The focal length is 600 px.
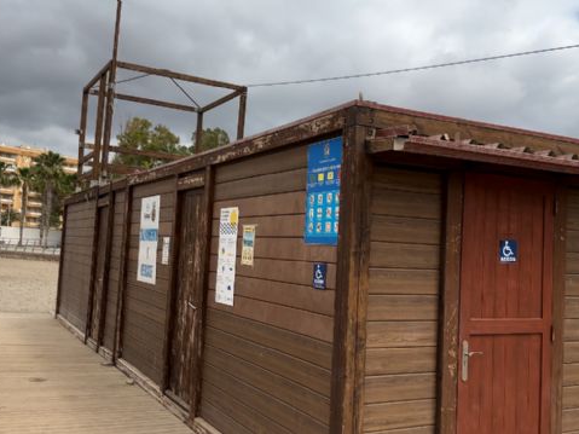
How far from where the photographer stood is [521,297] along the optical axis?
4010 mm

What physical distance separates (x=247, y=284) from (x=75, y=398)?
2956 mm

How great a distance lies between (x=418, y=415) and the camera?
3.61m

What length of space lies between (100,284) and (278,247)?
598cm

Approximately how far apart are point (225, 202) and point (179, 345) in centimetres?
186

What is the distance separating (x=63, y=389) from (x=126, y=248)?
218cm

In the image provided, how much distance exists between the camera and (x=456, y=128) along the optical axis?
3.86m

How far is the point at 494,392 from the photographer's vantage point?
388cm

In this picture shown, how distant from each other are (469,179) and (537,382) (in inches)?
59.0

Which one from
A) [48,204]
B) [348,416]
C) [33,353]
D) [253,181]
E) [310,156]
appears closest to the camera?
[348,416]

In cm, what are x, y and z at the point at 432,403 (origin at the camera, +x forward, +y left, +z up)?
(367, -88, -114)

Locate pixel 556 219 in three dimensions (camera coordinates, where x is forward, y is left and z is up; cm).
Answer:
(417, -188, -2)

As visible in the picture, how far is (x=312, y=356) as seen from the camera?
3.79m

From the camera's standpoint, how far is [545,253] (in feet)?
13.5

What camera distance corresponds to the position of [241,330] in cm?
483

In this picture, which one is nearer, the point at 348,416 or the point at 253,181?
the point at 348,416

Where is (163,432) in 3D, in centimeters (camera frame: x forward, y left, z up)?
(548, 113, -194)

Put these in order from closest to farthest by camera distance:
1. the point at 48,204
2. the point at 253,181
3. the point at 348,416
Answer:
1. the point at 348,416
2. the point at 253,181
3. the point at 48,204

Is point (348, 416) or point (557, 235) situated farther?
point (557, 235)

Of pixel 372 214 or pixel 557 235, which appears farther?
pixel 557 235

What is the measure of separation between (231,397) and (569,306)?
8.87 feet

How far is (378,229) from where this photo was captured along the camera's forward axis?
3.53 m

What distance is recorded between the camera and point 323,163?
12.5ft
